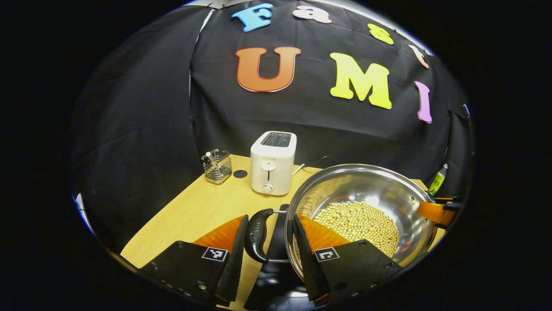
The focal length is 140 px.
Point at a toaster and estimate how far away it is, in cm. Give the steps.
Location: (273, 162)
Endpoints: (250, 160), (293, 165)
Span in pixels = √((293 − 250)² + (165 − 160)²) = 43 px
Physical span ≈ 11.9 cm
Distance from the camera = focal length × physical span ÷ span in pixels = 140 × 11.9 ÷ 43 = 38.7 cm
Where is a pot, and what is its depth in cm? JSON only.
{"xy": [366, 203], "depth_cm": 21.6}
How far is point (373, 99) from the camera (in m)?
0.52
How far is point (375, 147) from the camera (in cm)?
61.3
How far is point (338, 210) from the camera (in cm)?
20.6
